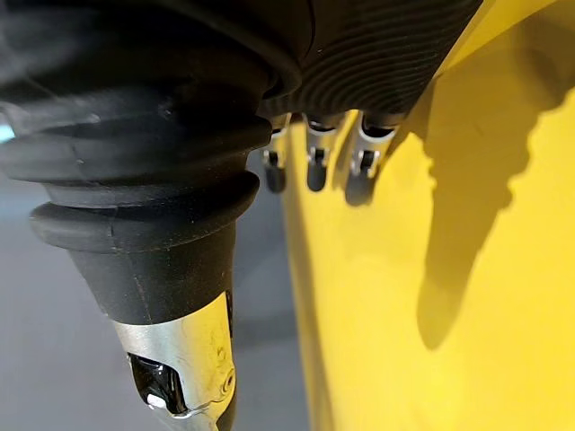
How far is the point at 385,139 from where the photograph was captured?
127 mm

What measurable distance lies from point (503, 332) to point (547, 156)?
6.7 cm

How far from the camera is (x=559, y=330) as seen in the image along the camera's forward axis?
0.08 metres

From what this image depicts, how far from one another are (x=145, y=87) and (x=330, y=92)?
2.37 inches

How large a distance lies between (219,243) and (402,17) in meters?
0.07

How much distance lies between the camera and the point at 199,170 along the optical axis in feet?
0.18

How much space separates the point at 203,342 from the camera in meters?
0.08

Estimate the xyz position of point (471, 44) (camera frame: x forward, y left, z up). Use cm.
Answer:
(10.3, -7.3, 7.0)

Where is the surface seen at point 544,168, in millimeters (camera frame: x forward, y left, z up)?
(86, -85, 19)

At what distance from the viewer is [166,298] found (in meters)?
0.07

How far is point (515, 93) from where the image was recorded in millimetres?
92

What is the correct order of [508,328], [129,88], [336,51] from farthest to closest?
[508,328] → [336,51] → [129,88]

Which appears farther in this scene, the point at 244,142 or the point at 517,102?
the point at 517,102

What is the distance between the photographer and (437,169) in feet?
0.43

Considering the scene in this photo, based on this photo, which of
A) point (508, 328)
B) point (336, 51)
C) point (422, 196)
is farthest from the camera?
point (422, 196)

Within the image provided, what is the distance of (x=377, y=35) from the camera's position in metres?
0.07

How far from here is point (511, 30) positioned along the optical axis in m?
0.09

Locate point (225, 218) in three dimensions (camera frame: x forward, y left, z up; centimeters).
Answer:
(6.2, 1.2, 0.2)

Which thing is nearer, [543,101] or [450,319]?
[543,101]

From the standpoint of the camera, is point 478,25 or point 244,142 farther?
point 478,25

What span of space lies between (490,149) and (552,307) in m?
0.06

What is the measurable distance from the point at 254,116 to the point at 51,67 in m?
0.04

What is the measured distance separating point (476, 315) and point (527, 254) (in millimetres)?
38
